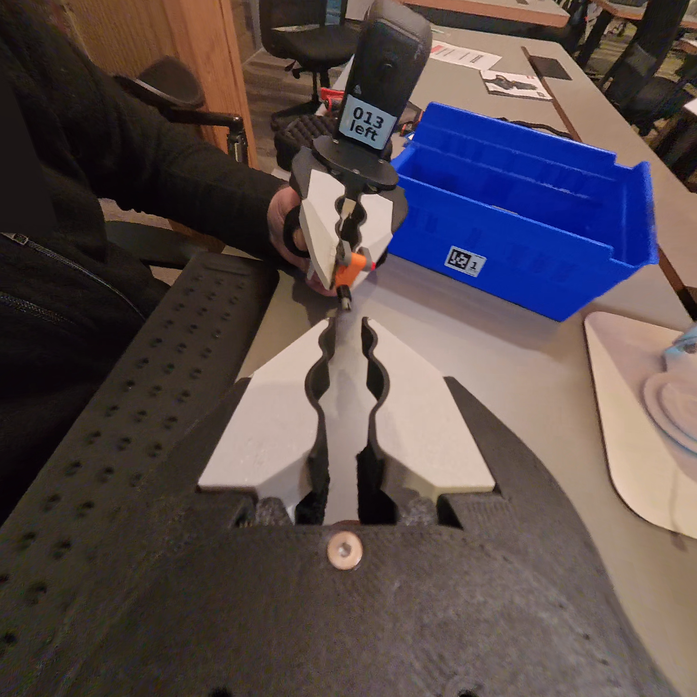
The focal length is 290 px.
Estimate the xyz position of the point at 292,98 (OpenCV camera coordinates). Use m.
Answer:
(-0.493, -2.199, 2.569)

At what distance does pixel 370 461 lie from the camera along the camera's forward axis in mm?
241

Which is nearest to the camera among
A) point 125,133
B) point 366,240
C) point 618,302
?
point 366,240

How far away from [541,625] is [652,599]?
28.1cm

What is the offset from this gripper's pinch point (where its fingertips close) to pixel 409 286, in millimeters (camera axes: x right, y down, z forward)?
(73, -60, 202)

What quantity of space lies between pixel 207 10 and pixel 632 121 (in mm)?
2624

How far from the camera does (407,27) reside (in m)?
0.175

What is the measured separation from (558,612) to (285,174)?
0.550 metres

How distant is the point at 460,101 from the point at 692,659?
3.297ft

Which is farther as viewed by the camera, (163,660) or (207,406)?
(207,406)

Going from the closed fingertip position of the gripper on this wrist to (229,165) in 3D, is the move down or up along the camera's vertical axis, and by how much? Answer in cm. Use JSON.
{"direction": "up", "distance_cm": 19.1}

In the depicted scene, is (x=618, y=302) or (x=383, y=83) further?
(x=618, y=302)

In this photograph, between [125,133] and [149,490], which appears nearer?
[149,490]

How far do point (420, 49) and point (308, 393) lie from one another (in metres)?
0.226

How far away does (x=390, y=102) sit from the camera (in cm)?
21.1

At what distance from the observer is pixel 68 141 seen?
25.2 cm

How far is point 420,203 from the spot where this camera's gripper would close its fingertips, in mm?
219

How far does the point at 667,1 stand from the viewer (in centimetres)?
155.5

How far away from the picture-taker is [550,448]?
0.258 meters

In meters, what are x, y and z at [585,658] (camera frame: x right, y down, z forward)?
(0.032, 0.041, 0.039)

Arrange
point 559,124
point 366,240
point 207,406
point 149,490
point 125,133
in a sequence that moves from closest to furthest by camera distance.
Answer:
point 149,490, point 366,240, point 207,406, point 125,133, point 559,124

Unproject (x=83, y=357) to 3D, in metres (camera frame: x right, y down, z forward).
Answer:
(-0.208, 0.007, 0.229)

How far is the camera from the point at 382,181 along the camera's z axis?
226 millimetres

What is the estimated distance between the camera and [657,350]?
1.058 feet

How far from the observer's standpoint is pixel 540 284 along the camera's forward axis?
31.3 centimetres

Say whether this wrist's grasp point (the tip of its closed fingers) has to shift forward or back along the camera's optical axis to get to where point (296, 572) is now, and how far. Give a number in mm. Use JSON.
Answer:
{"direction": "back", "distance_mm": 106}

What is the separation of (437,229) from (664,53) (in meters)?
2.498
